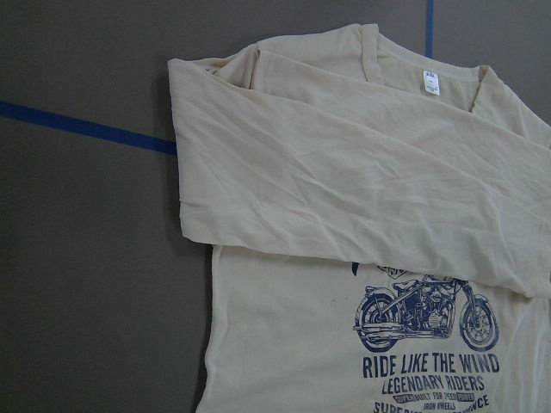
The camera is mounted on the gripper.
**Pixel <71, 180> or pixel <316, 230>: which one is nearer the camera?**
Pixel <71, 180>

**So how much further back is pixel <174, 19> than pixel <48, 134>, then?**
Roughly 50 millimeters

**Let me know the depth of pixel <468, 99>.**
Roughly 447 millimeters

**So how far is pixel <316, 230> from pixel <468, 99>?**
Roughly 261 millimeters

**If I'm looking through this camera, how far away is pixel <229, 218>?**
Roughly 294 millimeters

